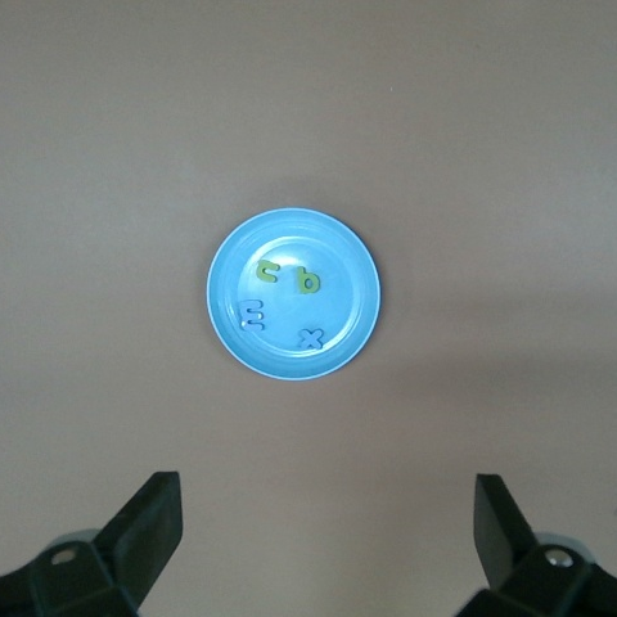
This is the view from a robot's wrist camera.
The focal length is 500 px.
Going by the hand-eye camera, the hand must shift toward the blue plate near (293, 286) up.
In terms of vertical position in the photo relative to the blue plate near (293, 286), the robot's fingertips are further down.
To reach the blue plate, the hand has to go left.
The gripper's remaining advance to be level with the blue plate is 0.44 meters.
